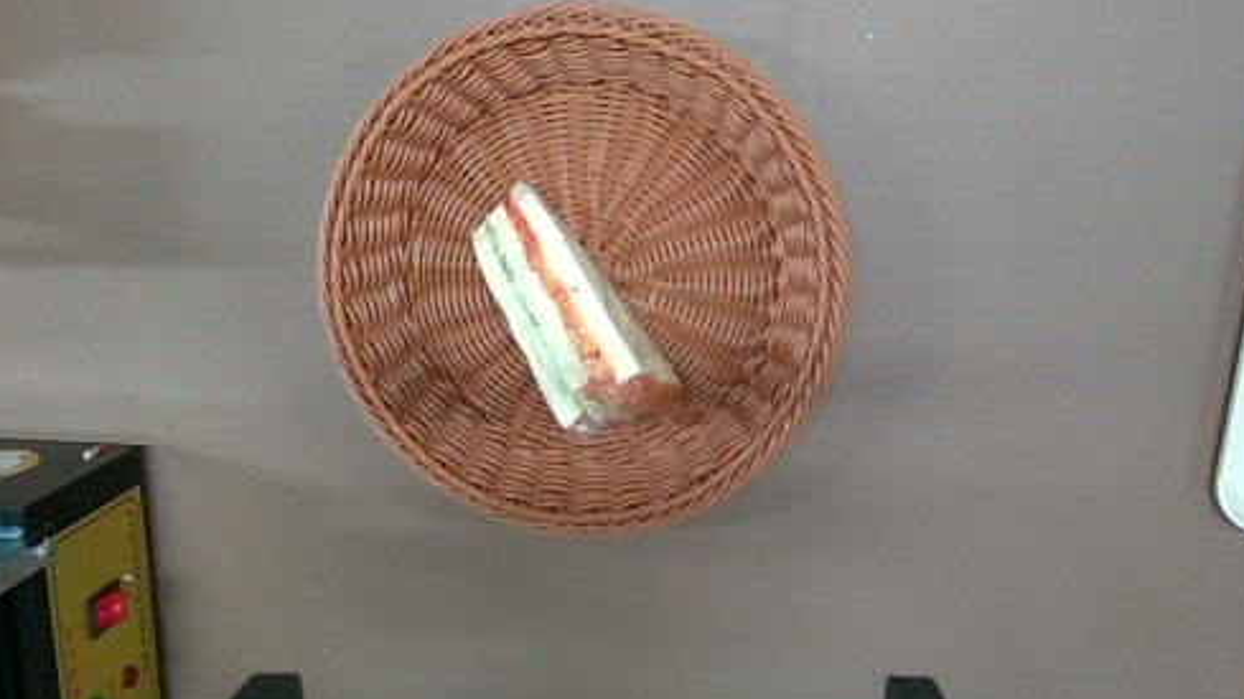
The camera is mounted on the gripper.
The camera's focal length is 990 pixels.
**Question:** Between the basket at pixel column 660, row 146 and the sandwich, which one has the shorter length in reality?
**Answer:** sandwich

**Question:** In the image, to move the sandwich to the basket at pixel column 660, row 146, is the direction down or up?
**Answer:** up

